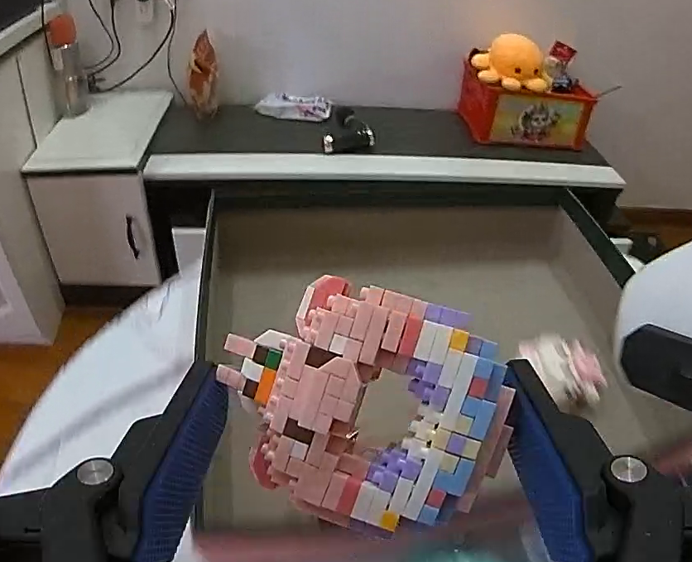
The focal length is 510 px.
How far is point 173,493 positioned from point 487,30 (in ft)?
4.726

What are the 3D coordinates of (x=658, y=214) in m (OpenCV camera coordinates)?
(1.245, -0.241, 1.748)

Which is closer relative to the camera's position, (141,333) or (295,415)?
(295,415)

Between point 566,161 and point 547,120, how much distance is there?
0.120m

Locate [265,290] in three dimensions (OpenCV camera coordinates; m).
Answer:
(-0.057, 0.007, 0.356)

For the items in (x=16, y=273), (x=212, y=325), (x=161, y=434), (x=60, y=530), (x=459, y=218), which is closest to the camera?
(x=60, y=530)

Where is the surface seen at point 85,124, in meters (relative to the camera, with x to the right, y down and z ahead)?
(-0.658, -0.380, 1.119)

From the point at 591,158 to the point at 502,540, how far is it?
1.281 metres

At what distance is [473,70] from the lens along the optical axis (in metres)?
1.246

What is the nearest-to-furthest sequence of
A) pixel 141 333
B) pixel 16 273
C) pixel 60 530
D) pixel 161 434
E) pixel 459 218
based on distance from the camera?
pixel 60 530
pixel 161 434
pixel 141 333
pixel 459 218
pixel 16 273

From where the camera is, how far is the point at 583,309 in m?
0.362

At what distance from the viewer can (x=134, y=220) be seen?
110.2cm

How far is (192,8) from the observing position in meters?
1.137

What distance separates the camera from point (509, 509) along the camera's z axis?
20.7 centimetres

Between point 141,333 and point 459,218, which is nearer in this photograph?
point 141,333

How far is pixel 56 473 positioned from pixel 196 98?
1.144 m

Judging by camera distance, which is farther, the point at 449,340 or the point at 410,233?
the point at 410,233

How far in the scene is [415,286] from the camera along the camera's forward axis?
371mm

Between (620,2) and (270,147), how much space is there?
3.668 feet

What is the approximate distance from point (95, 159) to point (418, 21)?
888mm

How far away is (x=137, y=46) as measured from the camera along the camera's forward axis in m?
1.179

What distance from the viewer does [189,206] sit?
1113 mm

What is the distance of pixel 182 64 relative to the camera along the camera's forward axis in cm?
123.5
